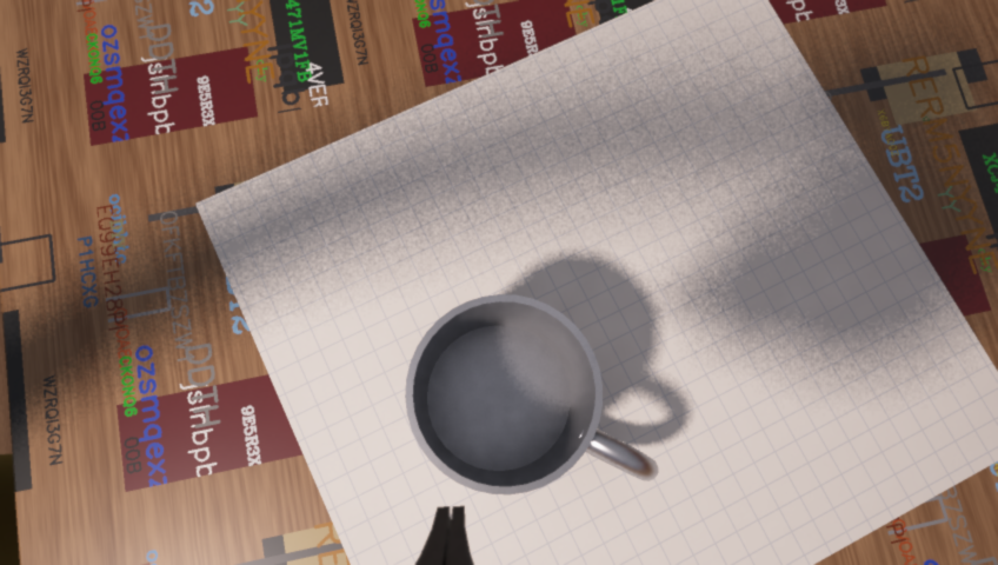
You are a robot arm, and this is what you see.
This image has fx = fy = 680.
How far left or right should I steer the arm to line up with the mug, in centimetres?
Right by 2.1 cm.
What planar nudge makes the fingers point straight at the spot at pixel (x=246, y=319), in centimetres?
Left by 11.5 cm / up by 0.7 cm.
Is the spot at pixel (x=371, y=112) sitting left or right of the fingertips?
Left.
find the forward offset of the mug from the fingertips along the gripper's pointing direction
In centimetres, please.
18.3 cm.
Tell me the up/down offset of the spot at pixel (x=371, y=112) relative to the end effector's line of sight in the wrist image. In centimetres, please.
Up by 11.5 cm.
If the gripper were to line up with the spot at pixel (x=786, y=456), would it shift left or right?
Right.
What's the approach-axis offset to the spot at pixel (x=246, y=319) from the fingertips, in centimetres?
19.9 cm.
